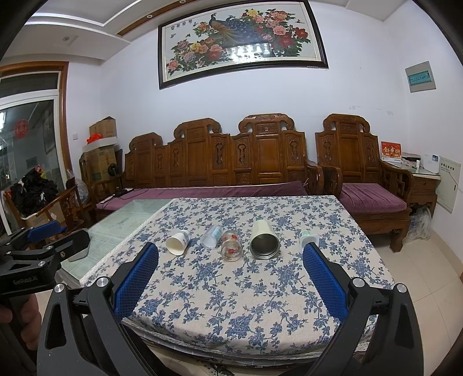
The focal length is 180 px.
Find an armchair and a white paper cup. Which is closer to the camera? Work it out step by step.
Armchair: pixel (373, 189), depth ~ 111.0 cm
White paper cup: pixel (177, 243), depth ~ 56.0 cm
Comparison: 56.0 < 111.0
Closer to the camera: white paper cup
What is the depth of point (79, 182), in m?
1.499
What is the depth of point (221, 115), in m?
1.639
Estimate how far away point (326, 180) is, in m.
1.078
